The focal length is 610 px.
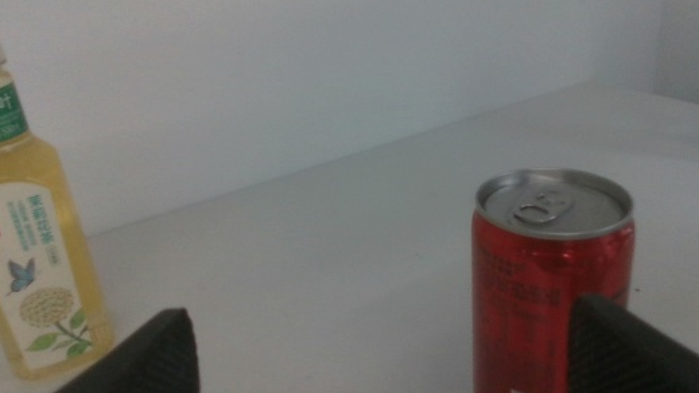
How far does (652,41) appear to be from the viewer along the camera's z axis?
882 millimetres

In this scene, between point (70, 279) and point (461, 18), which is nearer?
point (70, 279)

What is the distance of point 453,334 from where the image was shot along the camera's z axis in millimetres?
373

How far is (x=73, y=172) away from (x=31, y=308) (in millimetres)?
180

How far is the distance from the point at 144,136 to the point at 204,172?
0.065m

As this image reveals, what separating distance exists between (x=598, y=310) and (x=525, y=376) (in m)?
0.119

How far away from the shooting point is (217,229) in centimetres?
53.3

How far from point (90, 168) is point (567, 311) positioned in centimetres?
43.4

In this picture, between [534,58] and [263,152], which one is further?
[534,58]

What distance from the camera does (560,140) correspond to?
643 millimetres

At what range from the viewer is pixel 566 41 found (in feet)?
2.561

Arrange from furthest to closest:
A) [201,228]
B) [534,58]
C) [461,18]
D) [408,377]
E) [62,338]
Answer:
[534,58] > [461,18] > [201,228] > [62,338] > [408,377]

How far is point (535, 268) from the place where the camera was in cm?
19.7

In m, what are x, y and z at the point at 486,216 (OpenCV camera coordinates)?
(0.048, 0.007, 0.211)

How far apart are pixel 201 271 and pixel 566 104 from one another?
502 millimetres

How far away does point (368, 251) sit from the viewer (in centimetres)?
47.5

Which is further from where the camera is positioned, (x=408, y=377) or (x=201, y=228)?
(x=201, y=228)

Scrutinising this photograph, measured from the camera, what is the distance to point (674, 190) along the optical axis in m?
0.513

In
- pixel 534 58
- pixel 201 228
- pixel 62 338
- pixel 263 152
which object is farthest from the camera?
pixel 534 58

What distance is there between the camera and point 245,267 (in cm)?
47.2

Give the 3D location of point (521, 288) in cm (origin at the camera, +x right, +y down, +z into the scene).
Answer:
(5.8, 3.1, 20.2)

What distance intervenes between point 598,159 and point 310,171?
0.287 m

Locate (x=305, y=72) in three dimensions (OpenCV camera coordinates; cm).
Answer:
(-4.3, -12.1, 59.2)
